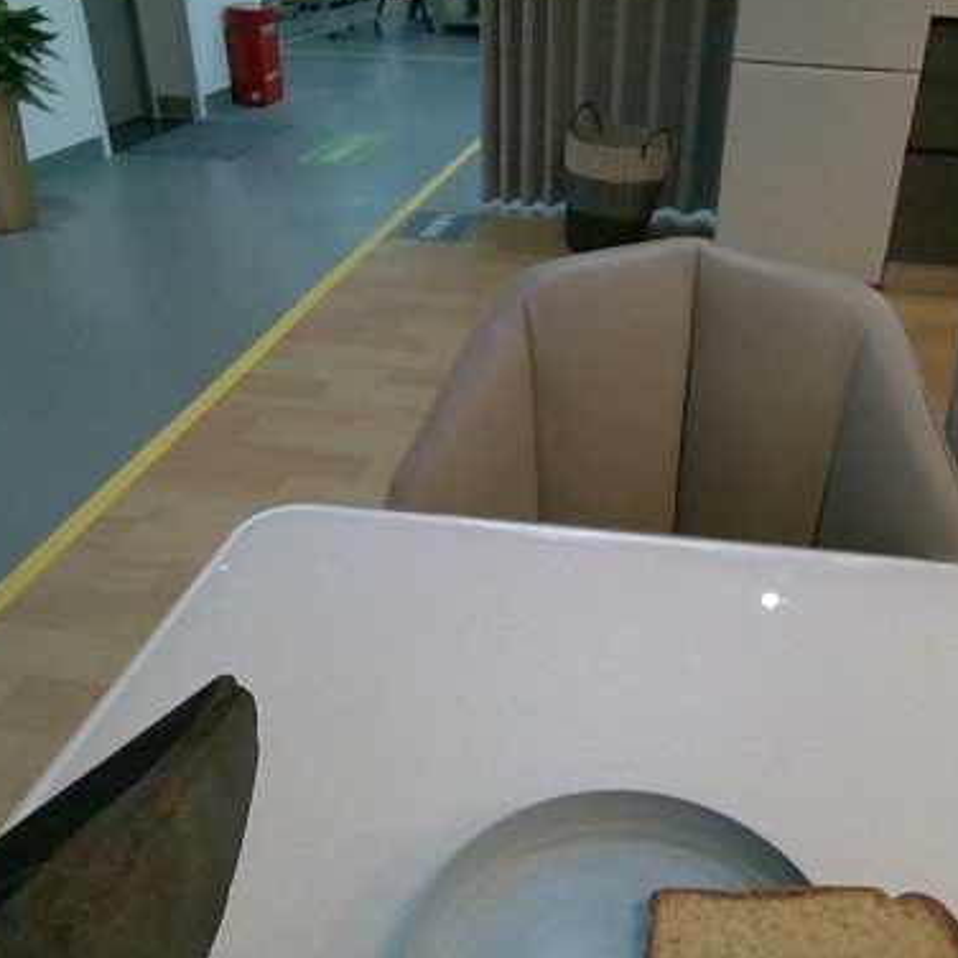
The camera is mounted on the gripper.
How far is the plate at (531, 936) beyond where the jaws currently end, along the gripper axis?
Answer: 0.23 m
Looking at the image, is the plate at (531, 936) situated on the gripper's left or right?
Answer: left
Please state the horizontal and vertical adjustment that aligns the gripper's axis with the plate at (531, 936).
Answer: left by 0.03 m, then down by 0.34 m
